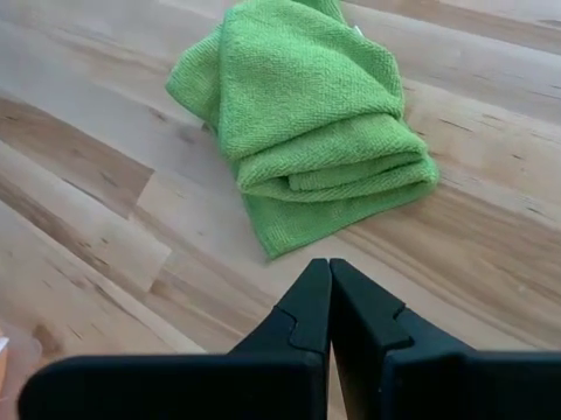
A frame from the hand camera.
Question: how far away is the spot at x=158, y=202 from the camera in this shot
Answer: About 29 centimetres.

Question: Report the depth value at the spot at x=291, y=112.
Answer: About 22 centimetres.

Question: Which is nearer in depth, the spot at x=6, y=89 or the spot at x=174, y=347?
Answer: The spot at x=174, y=347.

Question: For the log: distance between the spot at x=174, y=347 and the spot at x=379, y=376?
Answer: About 23 centimetres.

